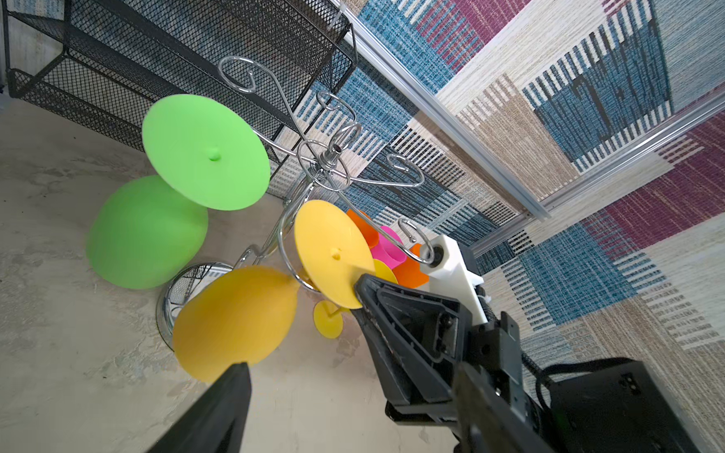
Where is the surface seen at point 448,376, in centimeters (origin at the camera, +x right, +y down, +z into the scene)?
(5.2, 8.6, 17.2)

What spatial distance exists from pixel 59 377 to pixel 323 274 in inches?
13.87

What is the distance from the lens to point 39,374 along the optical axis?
0.281 metres

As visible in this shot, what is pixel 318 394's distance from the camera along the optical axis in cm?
47.5

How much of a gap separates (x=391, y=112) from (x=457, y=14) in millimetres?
187

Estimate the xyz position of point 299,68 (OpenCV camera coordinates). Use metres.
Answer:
(-0.112, -0.259, 0.475)

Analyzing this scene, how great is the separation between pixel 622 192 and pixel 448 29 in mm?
653

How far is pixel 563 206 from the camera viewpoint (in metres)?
0.853

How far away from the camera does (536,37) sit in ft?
1.661

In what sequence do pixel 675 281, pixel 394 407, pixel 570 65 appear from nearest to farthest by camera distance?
pixel 394 407 < pixel 570 65 < pixel 675 281

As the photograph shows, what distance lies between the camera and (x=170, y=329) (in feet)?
1.199

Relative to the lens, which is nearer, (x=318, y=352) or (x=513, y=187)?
(x=318, y=352)

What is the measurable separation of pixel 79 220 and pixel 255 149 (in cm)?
37.2

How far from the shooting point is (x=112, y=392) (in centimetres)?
31.1

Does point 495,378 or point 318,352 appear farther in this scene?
point 318,352

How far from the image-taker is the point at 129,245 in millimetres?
198

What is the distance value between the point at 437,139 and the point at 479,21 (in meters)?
0.224

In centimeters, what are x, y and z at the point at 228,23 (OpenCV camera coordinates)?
(-20.9, -29.6, 41.6)

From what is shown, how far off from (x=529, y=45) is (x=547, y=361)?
73.7cm

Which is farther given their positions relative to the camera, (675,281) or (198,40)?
(675,281)

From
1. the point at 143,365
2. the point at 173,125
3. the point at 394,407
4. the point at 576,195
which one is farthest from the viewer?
the point at 576,195

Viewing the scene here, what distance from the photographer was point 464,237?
3.206 feet

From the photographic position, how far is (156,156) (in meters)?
0.144
